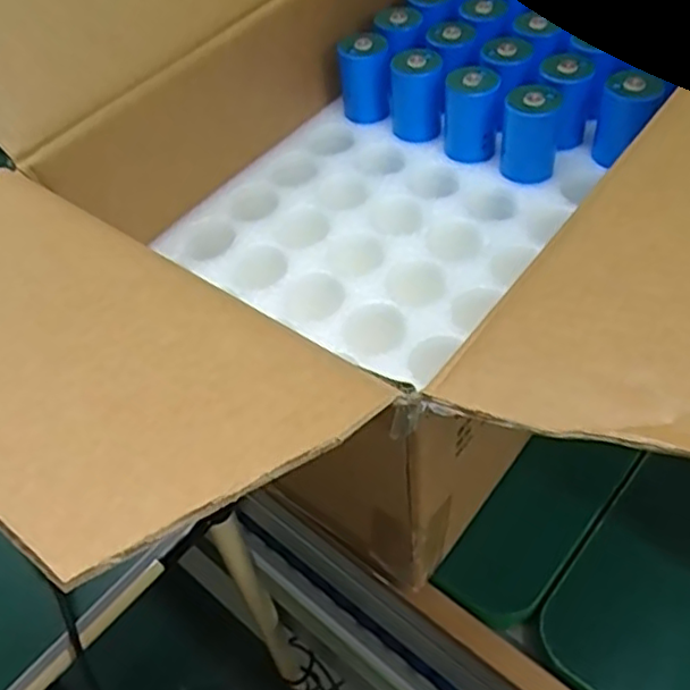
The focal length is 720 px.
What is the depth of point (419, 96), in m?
0.557
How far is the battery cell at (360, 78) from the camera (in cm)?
58.7
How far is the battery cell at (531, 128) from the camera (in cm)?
52.5
